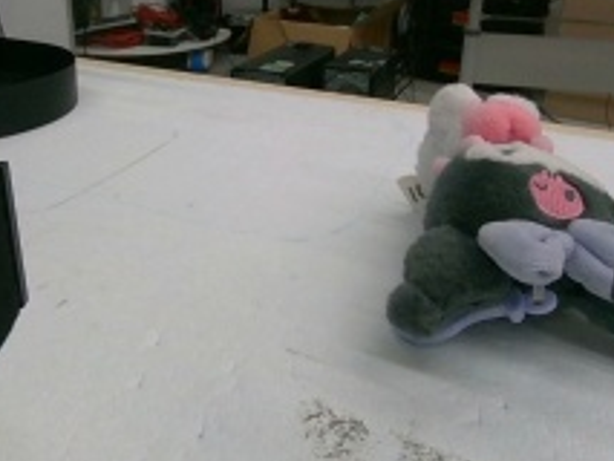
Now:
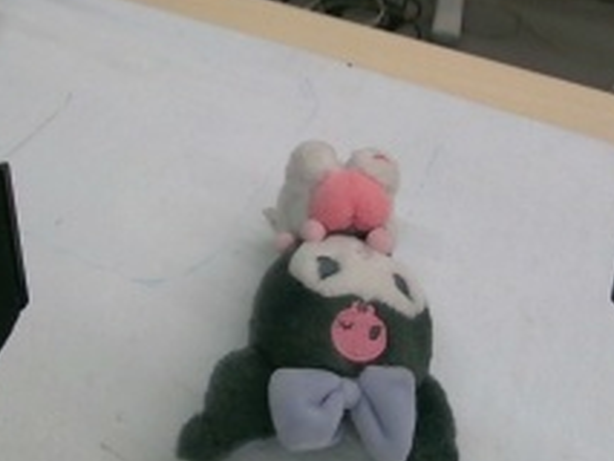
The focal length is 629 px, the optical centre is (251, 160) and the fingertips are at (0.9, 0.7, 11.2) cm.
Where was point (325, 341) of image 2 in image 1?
[526, 198]
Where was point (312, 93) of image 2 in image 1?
[405, 129]
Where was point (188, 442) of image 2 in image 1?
[399, 305]
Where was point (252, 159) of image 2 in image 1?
[366, 166]
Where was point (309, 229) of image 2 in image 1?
[471, 141]
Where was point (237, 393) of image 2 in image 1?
[444, 255]
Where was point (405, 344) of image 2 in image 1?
[600, 210]
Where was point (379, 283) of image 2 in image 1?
[559, 161]
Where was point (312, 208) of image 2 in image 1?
[468, 127]
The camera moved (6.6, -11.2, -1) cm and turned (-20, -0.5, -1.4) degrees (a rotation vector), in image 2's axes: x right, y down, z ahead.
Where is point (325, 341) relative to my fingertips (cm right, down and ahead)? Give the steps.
Same point in image 1: (526, 198)
Lens distortion: small
With the camera's turn undone = (526, 198) rotated by (20, 0.5, 1.4) degrees = (545, -20)
Shift in y = -20 - 341 = -361 px
Pixels from centre = -20 - 160 = -180 px
Depth = (focal length * move down - pixels from centre * move ahead) / shift = (629 * (-11.2) - (-180) * (-1)) / (-361) = (-7044.8 - 180) / (-361) = -7224.8 / (-361) = 20.0 cm
Right of the camera = (x - centre x) * depth / focal length = (325 - 251) * 20.0 / 629 = 2.4 cm
Down from the camera = (y - centre y) * depth / focal length = (341 - 160) * 20.0 / 629 = 5.8 cm
From the fingertips = (right, down, depth) - fingertips = (2.4, 5.8, 20.0) - (0.9, 0.7, 11.2) = (1.5, 5.1, 8.8) cm
Would closing now pinch that exact spot? no
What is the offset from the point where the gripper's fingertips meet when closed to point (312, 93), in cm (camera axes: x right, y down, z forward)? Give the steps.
Same point in image 1: (405, 129)
Lens distortion: small
With the camera's turn undone = (405, 129) rotated by (20, 0.5, 1.4) degrees = (427, -101)
Shift in y = -101 - 93 = -194 px
Pixels from centre = -101 - 160 = -261 px
Depth = (focal length * move down - pixels from centre * move ahead) / shift = (629 * (-11.2) - (-261) * (-1)) / (-194) = (-7044.8 - 261) / (-194) = -7305.8 / (-194) = 37.7 cm
Right of the camera = (x - centre x) * depth / focal length = (312 - 251) * 37.7 / 629 = 3.7 cm
Down from the camera = (y - centre y) * depth / focal length = (93 - 160) * 37.7 / 629 = -4.0 cm
From the fingertips = (right, down, depth) - fingertips = (3.7, -4.0, 37.7) - (0.9, 0.7, 11.2) = (2.8, -4.7, 26.5) cm
Would closing now pinch that exact spot? no
